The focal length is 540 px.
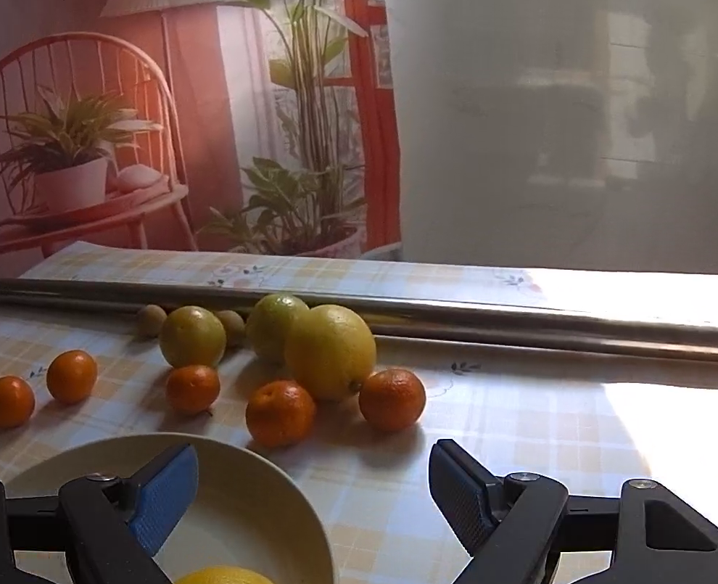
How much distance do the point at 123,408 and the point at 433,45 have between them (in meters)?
1.22

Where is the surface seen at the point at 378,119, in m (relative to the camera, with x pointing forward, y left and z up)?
(1.167, -0.048, 0.384)

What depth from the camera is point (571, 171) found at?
52.15 inches

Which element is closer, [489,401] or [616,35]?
[489,401]

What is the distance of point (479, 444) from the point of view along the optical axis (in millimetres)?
286

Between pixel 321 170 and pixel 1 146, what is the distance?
657 mm

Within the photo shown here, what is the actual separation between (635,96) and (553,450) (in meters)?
1.24

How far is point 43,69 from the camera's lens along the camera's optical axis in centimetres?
78.2

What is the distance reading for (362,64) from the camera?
1.10 m

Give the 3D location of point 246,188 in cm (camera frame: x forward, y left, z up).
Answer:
(107.8, 22.8, 21.3)

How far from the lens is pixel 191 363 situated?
1.142ft

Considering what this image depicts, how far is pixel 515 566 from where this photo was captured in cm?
6.6

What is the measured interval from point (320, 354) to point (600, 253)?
51.19 inches

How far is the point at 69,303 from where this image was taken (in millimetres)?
462

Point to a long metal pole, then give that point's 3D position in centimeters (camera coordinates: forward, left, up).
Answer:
(484,317), at (36.2, -8.6, -1.7)

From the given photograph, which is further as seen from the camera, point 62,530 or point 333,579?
point 333,579

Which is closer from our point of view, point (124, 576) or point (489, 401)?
point (124, 576)

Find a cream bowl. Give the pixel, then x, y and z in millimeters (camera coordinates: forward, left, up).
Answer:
(267, 469), at (242, 42, -83)

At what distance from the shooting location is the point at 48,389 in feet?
1.09
